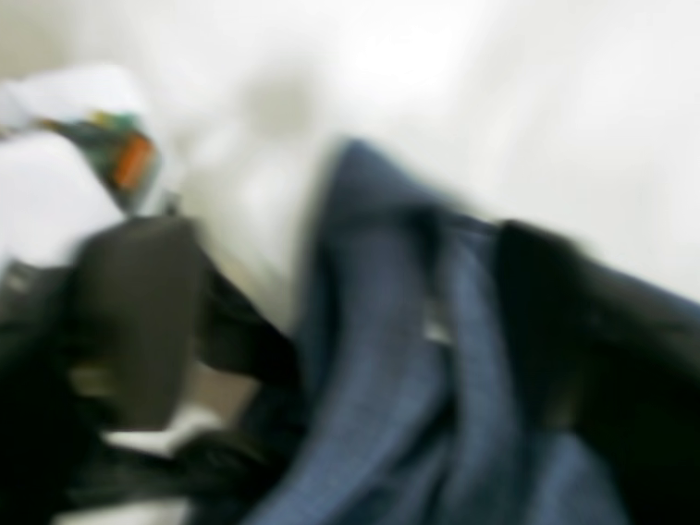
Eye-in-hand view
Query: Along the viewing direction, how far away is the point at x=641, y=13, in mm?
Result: 240 millimetres
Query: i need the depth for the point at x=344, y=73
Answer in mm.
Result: 246 millimetres
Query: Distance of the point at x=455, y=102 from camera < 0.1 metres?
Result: No
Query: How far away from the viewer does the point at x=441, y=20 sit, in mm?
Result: 245 millimetres
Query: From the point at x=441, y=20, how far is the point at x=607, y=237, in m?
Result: 0.127 metres
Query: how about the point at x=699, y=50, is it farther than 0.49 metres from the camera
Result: No
